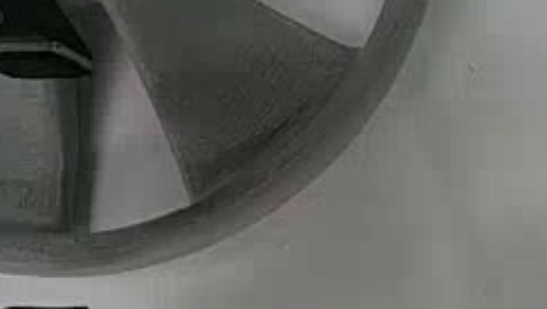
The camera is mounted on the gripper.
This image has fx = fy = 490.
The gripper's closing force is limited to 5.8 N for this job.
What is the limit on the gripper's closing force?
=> 5.8 N
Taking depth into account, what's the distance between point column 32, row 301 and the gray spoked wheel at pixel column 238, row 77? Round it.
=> 0.14 m.
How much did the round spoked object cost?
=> I can't tell its price from the photo.
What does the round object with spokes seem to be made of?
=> Plastic, by the look of it.
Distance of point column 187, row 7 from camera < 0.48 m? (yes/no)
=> Yes.
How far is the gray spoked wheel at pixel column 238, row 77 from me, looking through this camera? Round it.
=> 0.21 m.
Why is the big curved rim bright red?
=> It isn't red; it's gray.
